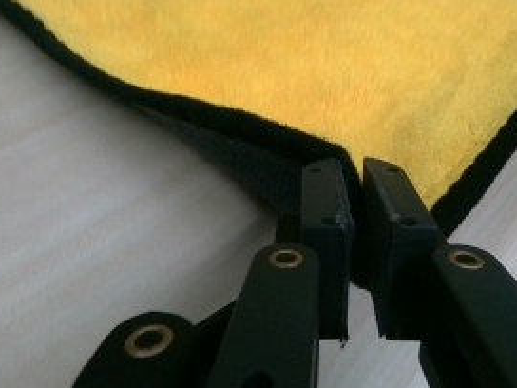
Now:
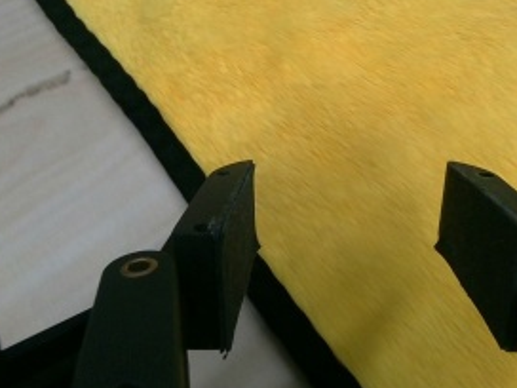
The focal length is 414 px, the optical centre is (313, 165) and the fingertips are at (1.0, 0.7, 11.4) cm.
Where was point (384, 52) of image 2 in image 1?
[242, 16]
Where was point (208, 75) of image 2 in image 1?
[90, 18]
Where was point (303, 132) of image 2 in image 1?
[167, 65]
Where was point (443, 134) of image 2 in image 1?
[282, 74]
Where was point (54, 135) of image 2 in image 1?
out of view
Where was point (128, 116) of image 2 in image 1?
[29, 38]
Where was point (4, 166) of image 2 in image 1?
out of view
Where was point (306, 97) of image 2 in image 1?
[173, 41]
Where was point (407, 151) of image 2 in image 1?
[252, 84]
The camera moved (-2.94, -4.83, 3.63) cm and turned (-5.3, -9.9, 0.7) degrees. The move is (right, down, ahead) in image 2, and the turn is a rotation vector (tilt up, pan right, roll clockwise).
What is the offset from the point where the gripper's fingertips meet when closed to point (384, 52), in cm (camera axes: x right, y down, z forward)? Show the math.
In image 1: (242, 16)
Lens distortion: small
With the camera's turn undone = (242, 16) rotated by (5.3, 9.9, -0.7) degrees = (311, -26)
Disparity in y = -26 - 52 = -78 px
Pixels from centre = -26 - 165 = -191 px
Depth = (focal length × move down - pixels from centre × move ahead) / disparity = (414 × (-4.83) - (-191) × 3.63) / (-78) = (-1999.62 - (-693.33)) / (-78) = -1306.29 / (-78) = 16.7 cm
Right of the camera = (x - centre x) × depth / focal length = (384 - 313) × 16.7 / 414 = 2.9 cm
Down from the camera = (y - centre y) × depth / focal length = (52 - 165) × 16.7 / 414 = -4.6 cm
Offset = (right, down, depth) - fingertips = (2.9, -4.6, 16.7) - (1.0, 0.7, 11.4) = (1.9, -5.3, 5.3) cm
Between the fingers? no
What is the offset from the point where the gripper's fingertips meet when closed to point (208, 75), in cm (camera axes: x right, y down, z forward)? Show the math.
In image 1: (90, 18)
Lens distortion: small
With the camera's turn undone = (90, 18) rotated by (5.3, 9.9, -0.7) degrees = (167, -12)
Disparity in y = -12 - 75 = -87 px
Pixels from centre = -12 - 165 = -177 px
Depth = (focal length × move down - pixels from centre × move ahead) / disparity = (414 × (-4.83) - (-177) × 3.63) / (-87) = (-1999.62 - (-642.51)) / (-87) = -1357.11 / (-87) = 15.6 cm
Right of the camera = (x - centre x) × depth / focal length = (208 - 313) × 15.6 / 414 = -4.0 cm
Down from the camera = (y - centre y) × depth / focal length = (75 - 165) × 15.6 / 414 = -3.4 cm
Offset = (right, down, depth) - fingertips = (-4.0, -3.4, 15.6) - (1.0, 0.7, 11.4) = (-5.0, -4.1, 4.2) cm
Between the fingers? no
